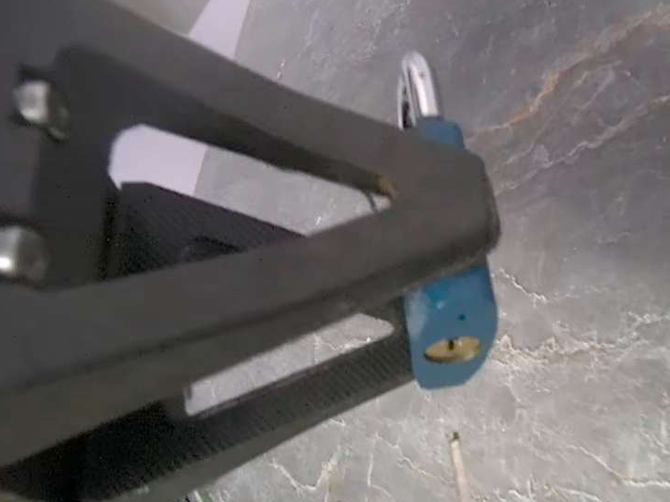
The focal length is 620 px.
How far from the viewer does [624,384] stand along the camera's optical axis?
0.569 feet

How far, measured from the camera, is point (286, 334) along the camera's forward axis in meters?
0.10

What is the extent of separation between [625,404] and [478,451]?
6.8cm

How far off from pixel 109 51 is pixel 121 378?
46 millimetres

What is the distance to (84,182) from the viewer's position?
0.10 metres

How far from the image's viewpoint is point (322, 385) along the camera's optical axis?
0.13 metres

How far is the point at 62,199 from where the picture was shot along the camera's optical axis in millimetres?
99

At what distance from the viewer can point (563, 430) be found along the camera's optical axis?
19.0cm

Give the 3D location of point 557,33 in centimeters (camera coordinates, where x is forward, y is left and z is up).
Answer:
(24.8, -9.1, 8.2)

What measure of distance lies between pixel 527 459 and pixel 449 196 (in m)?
0.14

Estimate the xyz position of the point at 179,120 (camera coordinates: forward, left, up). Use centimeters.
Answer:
(10.8, 2.2, 1.8)

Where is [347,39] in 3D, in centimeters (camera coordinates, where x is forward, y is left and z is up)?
(44.3, -1.4, 13.0)

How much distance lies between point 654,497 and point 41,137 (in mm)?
158

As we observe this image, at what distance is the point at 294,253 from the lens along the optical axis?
3.73 inches

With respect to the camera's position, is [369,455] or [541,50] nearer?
[541,50]

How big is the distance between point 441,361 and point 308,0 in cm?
46.6

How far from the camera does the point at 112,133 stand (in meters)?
0.11

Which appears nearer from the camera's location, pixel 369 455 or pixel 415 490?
pixel 415 490

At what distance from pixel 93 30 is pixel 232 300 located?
0.04m

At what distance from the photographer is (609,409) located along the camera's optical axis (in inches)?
6.93
